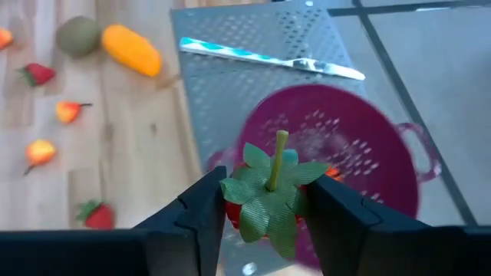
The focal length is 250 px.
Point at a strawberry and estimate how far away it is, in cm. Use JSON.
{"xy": [96, 215], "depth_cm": 32.3}
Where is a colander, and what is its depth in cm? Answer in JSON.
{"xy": [345, 135], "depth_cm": 24.1}
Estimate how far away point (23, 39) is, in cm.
42.2
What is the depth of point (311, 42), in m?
0.329
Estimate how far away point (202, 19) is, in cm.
31.3
